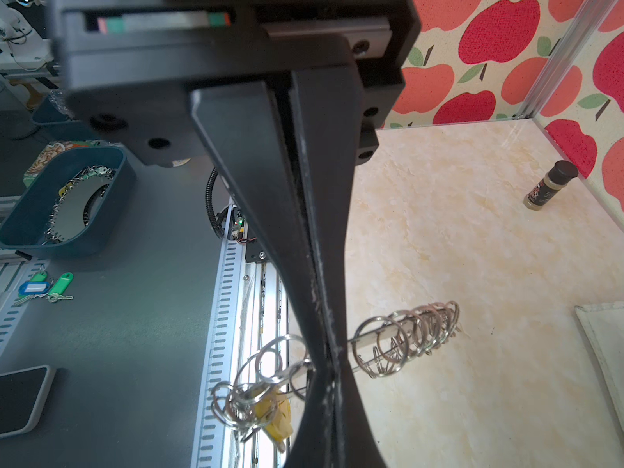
depth of the spot at (x=112, y=416)
(Unit: centimetres) Digits only. -> 41.9
Which lies at the greater depth: the spot at (x=61, y=228) or the spot at (x=48, y=387)? -> spot at (x=61, y=228)
Would you say the spot at (x=200, y=107) or the spot at (x=464, y=432) is farther from the camera? -> spot at (x=464, y=432)
99cm — is the spot at (x=122, y=236) closer than that to the camera? Return a boolean. -> True
Does the spot at (x=556, y=158) sit beyond the 30cm mark from the camera? Return a boolean. -> True
